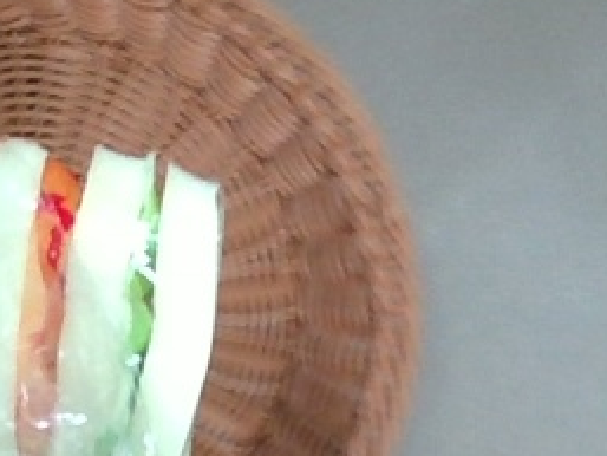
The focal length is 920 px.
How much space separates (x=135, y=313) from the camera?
147 mm

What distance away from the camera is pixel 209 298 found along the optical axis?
6.11 inches

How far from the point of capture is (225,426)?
383 mm

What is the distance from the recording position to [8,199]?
0.484ft

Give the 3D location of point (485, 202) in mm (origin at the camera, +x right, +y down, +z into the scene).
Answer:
(73, -9, 392)

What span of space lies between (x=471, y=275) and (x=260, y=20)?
147mm

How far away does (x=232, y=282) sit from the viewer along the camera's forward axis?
36.9 cm

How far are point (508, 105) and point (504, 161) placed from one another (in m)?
0.022

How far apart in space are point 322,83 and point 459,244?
0.108 meters

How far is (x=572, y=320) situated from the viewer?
40.6 cm

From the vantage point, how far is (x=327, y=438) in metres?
0.356

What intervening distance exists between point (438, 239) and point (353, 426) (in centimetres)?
9.1

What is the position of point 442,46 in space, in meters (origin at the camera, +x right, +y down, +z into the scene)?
(0.053, -0.070, 0.380)

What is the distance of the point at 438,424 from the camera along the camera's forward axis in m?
0.407

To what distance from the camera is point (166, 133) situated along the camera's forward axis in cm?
35.8

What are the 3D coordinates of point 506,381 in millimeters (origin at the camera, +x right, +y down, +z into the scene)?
(86, 67, 407)
